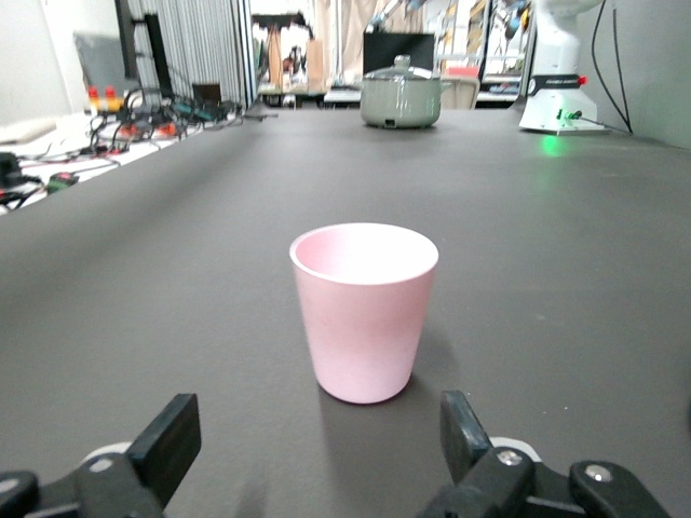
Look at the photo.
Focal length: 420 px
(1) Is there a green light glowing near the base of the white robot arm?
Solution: Yes, a green light is glowing near the base of the white robot arm.
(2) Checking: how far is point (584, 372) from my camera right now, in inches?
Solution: 9.8 inches
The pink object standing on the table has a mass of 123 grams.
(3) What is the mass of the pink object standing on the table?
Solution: Its mass is 123 grams.
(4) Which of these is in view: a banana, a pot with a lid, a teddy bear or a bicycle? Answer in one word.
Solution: Pot
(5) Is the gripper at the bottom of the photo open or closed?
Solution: The gripper is open.
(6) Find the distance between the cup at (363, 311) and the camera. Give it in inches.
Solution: 7.6 inches
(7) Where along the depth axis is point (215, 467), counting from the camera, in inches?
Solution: 7.5 inches
